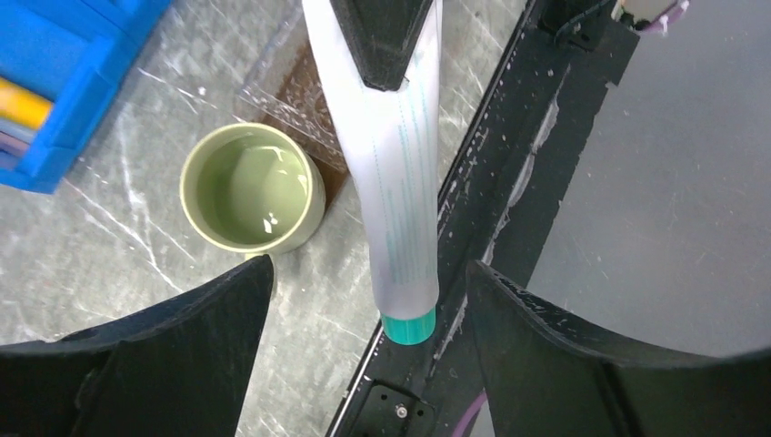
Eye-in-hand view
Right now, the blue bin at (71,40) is 40.6cm from the gripper tips.
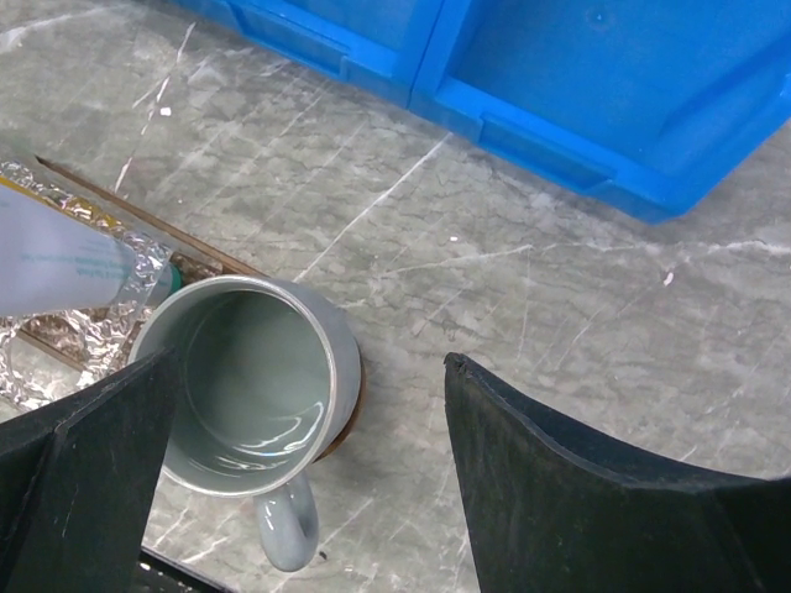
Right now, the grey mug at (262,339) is 15.4cm from the gripper tips.
